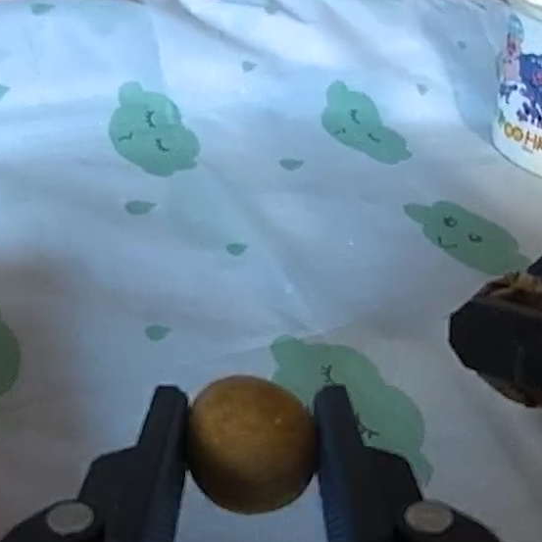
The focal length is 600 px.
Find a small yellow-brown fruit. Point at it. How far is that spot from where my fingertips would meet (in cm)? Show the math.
Where the fingertips would meet: pixel (249, 410), depth ≈ 13.1 cm
Small yellow-brown fruit: pixel (248, 434), depth ≈ 10.4 cm
Forward = object depth - fingertip depth = 10.4 - 13.1 = -2.7 cm
Right of the fingertips ≈ 0.0 cm
Down from the fingertips ≈ -0.2 cm
Straight-line distance = √(forward² + right² + down²) = √((-2.7)² + 0.0² + (-0.2)²) = 2.7 cm
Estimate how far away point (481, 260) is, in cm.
24.7
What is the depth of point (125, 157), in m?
0.293
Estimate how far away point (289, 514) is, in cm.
15.3
